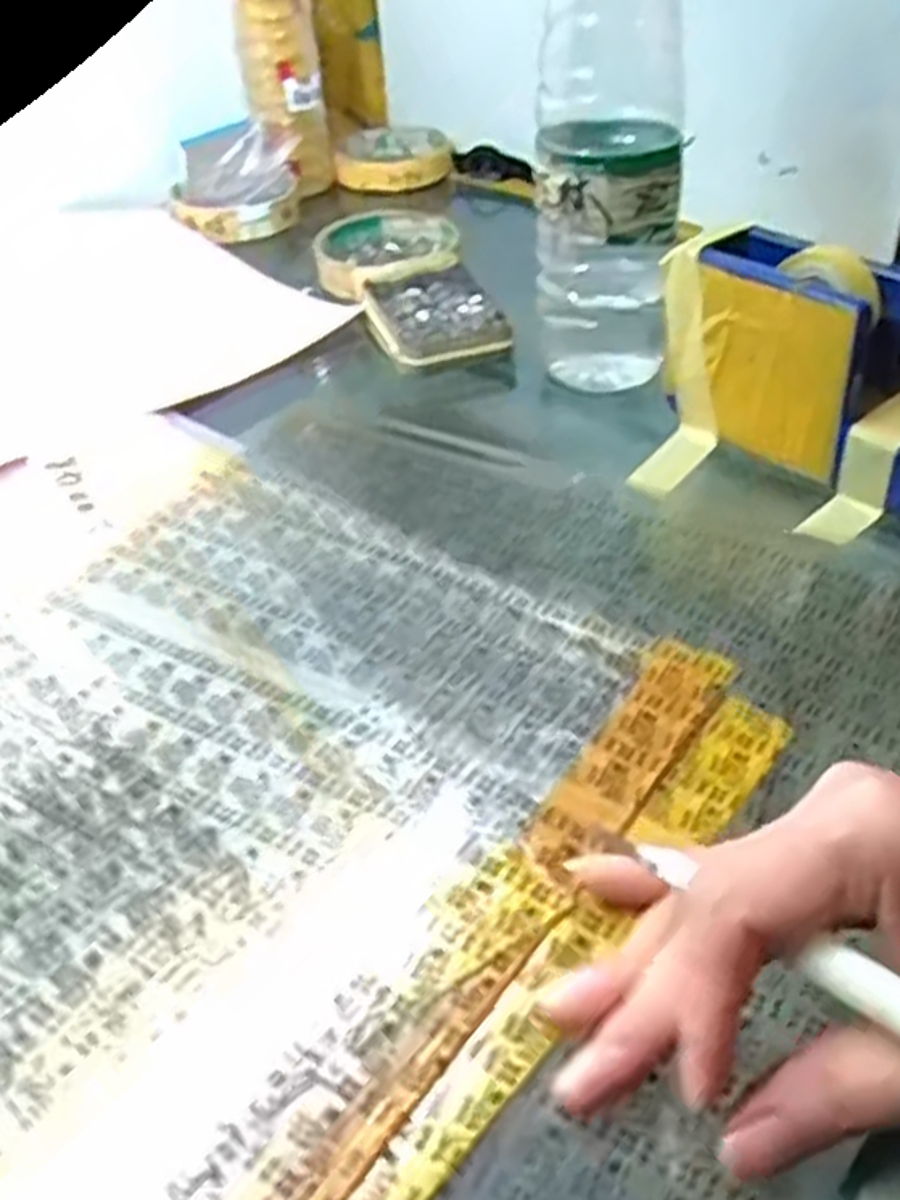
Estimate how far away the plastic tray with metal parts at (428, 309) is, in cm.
56.2
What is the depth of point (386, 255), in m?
0.618
